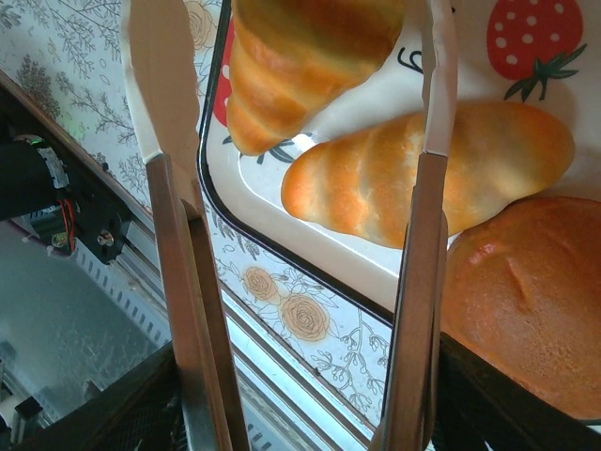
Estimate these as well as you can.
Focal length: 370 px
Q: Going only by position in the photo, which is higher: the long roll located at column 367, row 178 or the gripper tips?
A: The long roll located at column 367, row 178.
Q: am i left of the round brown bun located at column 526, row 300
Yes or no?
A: Yes.
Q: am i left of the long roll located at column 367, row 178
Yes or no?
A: Yes.
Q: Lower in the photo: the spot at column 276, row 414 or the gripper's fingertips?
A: The spot at column 276, row 414.
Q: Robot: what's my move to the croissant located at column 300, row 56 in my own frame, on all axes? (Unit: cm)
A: left by 0.3, up by 6.7, forward by 9.4
